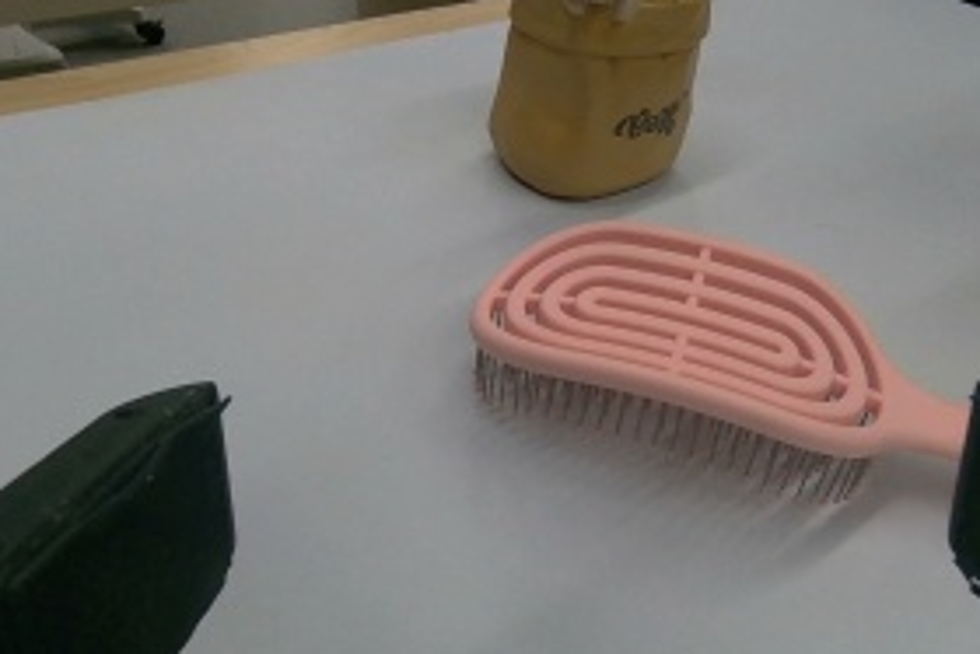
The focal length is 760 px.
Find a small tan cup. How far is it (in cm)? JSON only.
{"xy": [593, 110], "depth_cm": 28.9}
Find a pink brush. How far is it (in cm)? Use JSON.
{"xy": [659, 337], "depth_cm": 19.9}
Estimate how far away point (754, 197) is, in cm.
33.0
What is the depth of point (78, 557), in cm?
6.3
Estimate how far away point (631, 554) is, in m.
0.191
